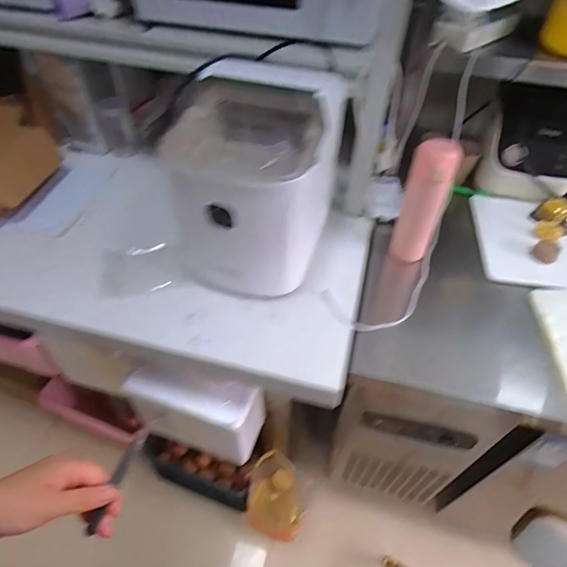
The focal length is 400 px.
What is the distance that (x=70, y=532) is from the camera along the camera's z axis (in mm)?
1059

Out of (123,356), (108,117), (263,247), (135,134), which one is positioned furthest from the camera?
(135,134)

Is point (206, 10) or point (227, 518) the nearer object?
point (206, 10)

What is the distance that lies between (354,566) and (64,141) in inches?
53.70

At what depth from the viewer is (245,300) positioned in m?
0.680

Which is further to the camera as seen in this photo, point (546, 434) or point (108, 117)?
point (108, 117)

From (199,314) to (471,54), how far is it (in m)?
0.664

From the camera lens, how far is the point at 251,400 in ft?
2.405

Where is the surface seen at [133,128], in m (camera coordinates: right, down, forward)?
(-0.377, -0.390, 1.009)

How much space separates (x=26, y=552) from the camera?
1.018 meters

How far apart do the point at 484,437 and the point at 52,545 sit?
1088mm

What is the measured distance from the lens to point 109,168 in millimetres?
981

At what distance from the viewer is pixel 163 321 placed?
0.661m

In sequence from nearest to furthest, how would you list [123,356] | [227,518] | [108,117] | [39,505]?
1. [39,505]
2. [123,356]
3. [108,117]
4. [227,518]

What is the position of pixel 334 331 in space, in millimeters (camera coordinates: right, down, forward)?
(83, 79, 660)

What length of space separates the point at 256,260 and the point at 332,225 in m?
0.248

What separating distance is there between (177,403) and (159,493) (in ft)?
1.894

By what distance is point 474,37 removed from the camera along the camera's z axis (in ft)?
2.303

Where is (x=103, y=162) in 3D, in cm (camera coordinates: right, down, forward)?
(-44.9, -30.1, 100.1)

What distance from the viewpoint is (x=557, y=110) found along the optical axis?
2.600ft

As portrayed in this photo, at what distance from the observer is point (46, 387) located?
1289 mm

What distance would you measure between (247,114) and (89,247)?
1.269 feet

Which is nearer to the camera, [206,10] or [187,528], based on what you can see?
[206,10]
